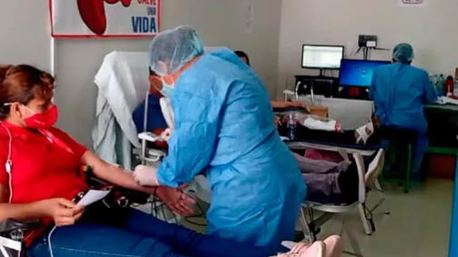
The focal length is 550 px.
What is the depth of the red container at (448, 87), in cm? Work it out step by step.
Edges: (449, 75), (448, 96)
True span: about 19.7 cm
Span in the image = sqrt((449 - 448)^2 + (96 - 75)^2) = 21 px
Depth = focal length * true span / span in the image = 550 * 19.7 / 21 = 516.0 cm
